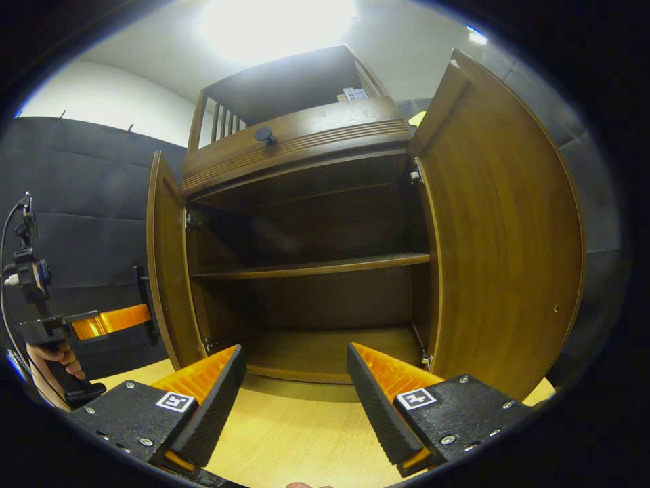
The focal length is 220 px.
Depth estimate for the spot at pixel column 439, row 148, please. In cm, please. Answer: 23.5 cm.
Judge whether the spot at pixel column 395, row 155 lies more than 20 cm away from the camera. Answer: Yes.
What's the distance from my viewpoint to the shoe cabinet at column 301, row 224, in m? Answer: 0.729 m.
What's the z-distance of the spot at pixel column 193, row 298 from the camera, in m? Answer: 0.416 m.
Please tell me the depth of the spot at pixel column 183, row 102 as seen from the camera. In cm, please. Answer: 126.5 cm.
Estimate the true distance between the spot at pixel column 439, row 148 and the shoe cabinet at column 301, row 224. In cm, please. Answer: 55.1 cm.
